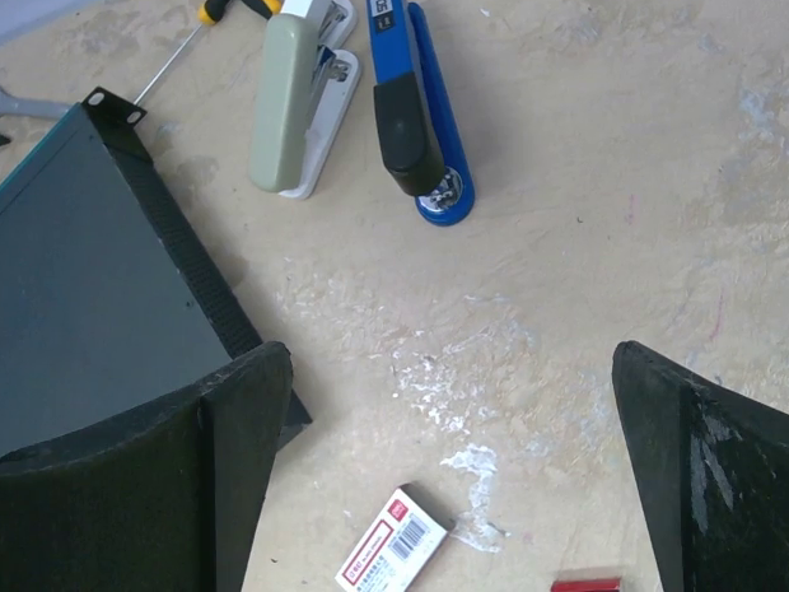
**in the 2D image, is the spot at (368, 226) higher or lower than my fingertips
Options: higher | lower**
higher

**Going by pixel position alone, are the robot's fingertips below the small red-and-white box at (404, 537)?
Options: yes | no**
no

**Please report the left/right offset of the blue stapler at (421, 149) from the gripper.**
0.016 m to the left.

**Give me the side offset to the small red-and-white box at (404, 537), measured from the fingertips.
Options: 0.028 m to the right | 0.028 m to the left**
0.028 m to the left

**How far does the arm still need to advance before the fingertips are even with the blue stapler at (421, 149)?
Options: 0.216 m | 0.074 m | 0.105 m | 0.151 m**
0.151 m

